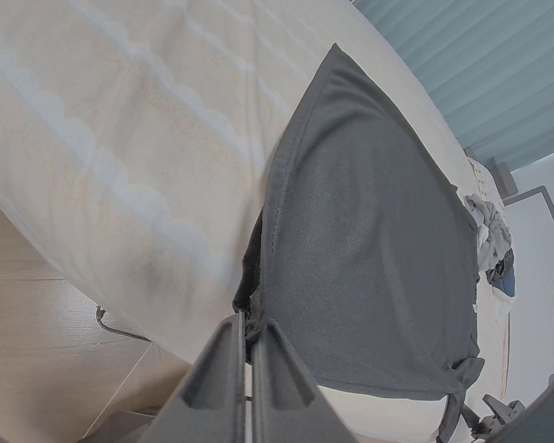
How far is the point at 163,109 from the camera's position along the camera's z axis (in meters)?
0.121

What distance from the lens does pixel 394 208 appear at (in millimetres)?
239

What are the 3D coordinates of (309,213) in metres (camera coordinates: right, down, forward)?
(0.023, -0.006, 0.162)

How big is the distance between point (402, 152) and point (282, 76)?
0.202 metres

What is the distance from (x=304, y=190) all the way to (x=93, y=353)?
20.35 inches

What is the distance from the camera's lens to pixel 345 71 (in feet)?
0.901

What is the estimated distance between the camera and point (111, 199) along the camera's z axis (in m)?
0.095

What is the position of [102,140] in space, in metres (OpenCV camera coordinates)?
(-0.091, -0.042, 0.095)

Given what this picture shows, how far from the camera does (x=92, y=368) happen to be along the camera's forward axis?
0.332 m

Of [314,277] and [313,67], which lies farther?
[313,67]

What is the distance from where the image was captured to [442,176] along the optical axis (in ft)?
1.301

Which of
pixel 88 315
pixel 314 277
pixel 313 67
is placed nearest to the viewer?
pixel 314 277

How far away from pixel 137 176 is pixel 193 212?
1.41 inches

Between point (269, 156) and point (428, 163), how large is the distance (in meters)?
0.348

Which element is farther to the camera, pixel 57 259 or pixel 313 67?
pixel 313 67

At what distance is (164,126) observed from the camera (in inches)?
4.68

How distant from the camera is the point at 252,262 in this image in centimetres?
12.8

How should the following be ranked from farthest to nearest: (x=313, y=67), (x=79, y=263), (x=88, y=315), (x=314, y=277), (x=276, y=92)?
(x=88, y=315) > (x=313, y=67) > (x=276, y=92) > (x=314, y=277) > (x=79, y=263)

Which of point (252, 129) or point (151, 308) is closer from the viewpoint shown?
point (151, 308)

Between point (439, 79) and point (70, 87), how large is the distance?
1.829m

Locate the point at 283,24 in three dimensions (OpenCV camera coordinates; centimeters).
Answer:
(1.7, -27.2, 25.4)

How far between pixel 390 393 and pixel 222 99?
0.297 m

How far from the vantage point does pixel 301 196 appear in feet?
0.532
